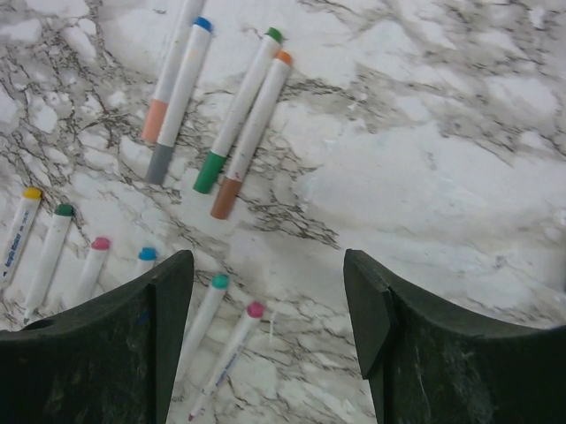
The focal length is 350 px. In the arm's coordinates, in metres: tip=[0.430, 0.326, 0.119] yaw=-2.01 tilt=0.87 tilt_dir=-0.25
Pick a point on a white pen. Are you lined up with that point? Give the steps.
White pen: at (244, 329)
Spot straight below the gripper: (302, 235)
Error right in the picture ≈ -0.041 m
Error up in the picture ≈ -0.068 m
Picture right, in the arm's axes = (cos(yaw), sin(yaw)) = (cos(-2.01), sin(-2.01)) = (-0.425, -0.905)
Picture up, in the arm's axes = (-sin(yaw), cos(yaw)) = (0.905, -0.425)
Move = error right · picture right + error up · picture up = -0.041 · (-0.425, -0.905) + (-0.068) · (0.905, -0.425) = (-0.044, 0.066) m
Target = tip + move = (0.430, 0.326) + (-0.044, 0.066) = (0.386, 0.392) m
Distance to move = √((-0.044)² + 0.066²) = 0.079 m
Lined up (within 0.02 m)? 0.079 ≥ 0.02, so no
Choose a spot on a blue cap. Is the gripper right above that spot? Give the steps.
Blue cap: at (203, 22)
Spot straight below the gripper: (302, 235)
Error right in the picture ≈ -0.065 m
Error up in the picture ≈ 0.148 m
Picture right, in the arm's axes = (cos(yaw), sin(yaw)) = (cos(-2.01), sin(-2.01)) = (-0.425, -0.905)
Picture up, in the arm's axes = (-sin(yaw), cos(yaw)) = (0.905, -0.425)
Move = error right · picture right + error up · picture up = -0.065 · (-0.425, -0.905) + 0.148 · (0.905, -0.425) = (0.162, -0.004) m
Target = tip + move = (0.430, 0.326) + (0.162, -0.004) = (0.592, 0.322) m
Distance to move = √(0.162² + (-0.004)²) = 0.162 m
Lined up (within 0.02 m)? 0.162 ≥ 0.02, so no
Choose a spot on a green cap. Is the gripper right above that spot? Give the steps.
Green cap: at (213, 165)
Spot straight below the gripper: (302, 235)
Error right in the picture ≈ -0.062 m
Error up in the picture ≈ 0.049 m
Picture right, in the arm's axes = (cos(yaw), sin(yaw)) = (cos(-2.01), sin(-2.01)) = (-0.425, -0.905)
Picture up, in the arm's axes = (-sin(yaw), cos(yaw)) = (0.905, -0.425)
Move = error right · picture right + error up · picture up = -0.062 · (-0.425, -0.905) + 0.049 · (0.905, -0.425) = (0.071, 0.035) m
Target = tip + move = (0.430, 0.326) + (0.071, 0.035) = (0.501, 0.361) m
Distance to move = √(0.071² + 0.035²) = 0.079 m
Lined up (within 0.02 m)? 0.079 ≥ 0.02, so no
